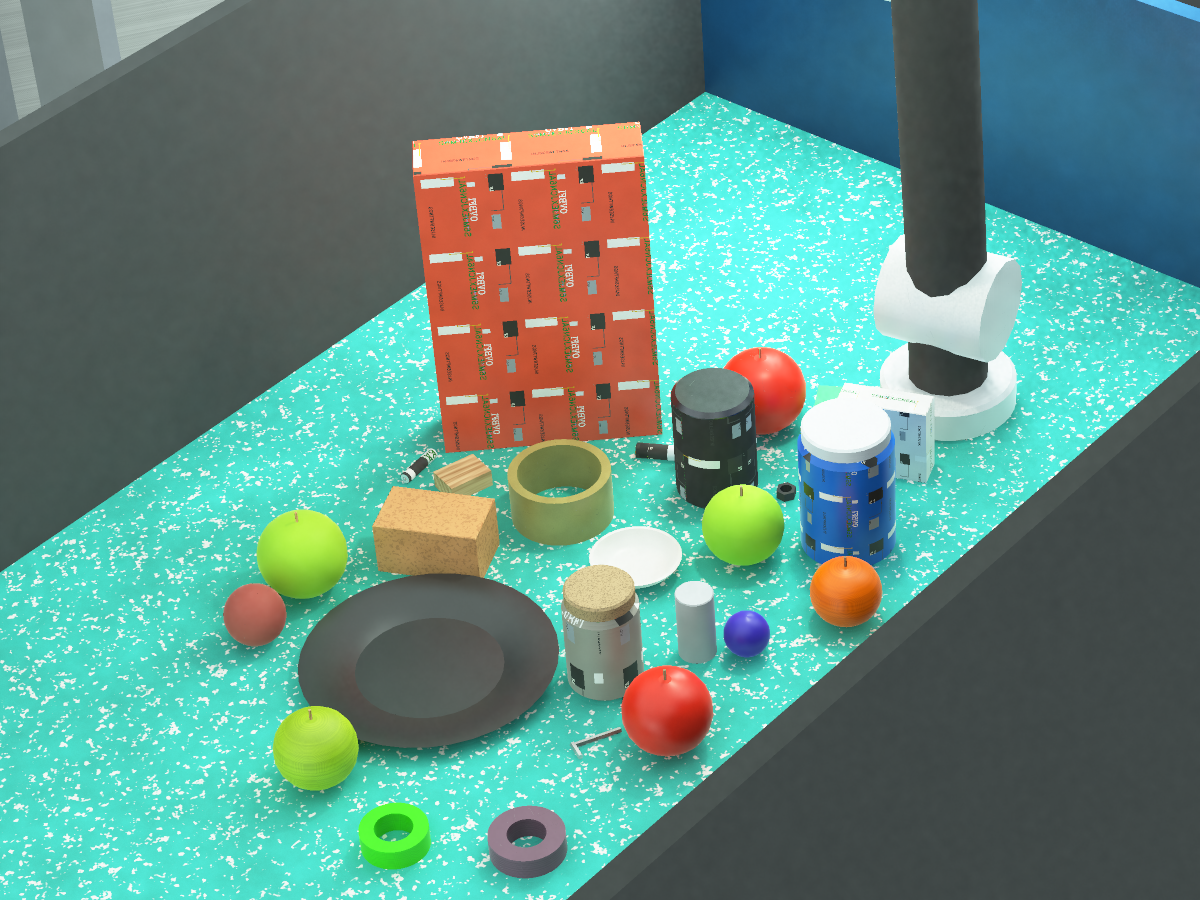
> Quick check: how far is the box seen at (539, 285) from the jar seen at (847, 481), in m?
~0.34 m
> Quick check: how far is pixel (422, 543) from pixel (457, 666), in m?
~0.13 m
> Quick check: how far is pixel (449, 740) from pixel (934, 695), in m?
~0.69 m
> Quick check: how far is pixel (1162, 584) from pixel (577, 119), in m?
~1.20 m
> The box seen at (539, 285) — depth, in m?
~2.94 m
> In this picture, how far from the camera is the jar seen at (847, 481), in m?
~2.81 m
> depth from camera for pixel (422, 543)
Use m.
~2.88 m
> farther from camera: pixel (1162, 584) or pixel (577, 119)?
pixel (577, 119)
